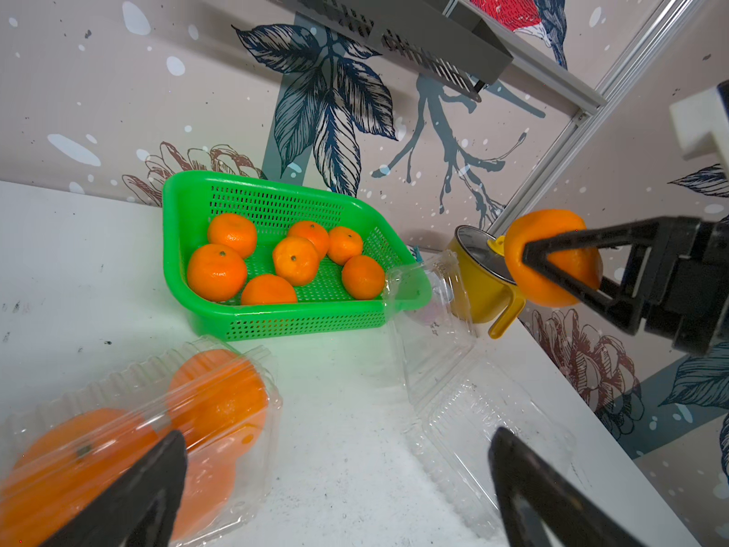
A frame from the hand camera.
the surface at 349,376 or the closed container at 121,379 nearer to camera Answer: the closed container at 121,379
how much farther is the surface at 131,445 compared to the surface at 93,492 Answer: 2.3cm
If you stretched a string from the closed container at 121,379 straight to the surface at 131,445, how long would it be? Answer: 17.2cm
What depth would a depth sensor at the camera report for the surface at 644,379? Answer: 62.5cm
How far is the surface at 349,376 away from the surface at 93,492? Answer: 31.1cm
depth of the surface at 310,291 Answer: 50.6cm
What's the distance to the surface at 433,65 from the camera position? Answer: 40.5cm
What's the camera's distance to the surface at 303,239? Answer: 48.8cm
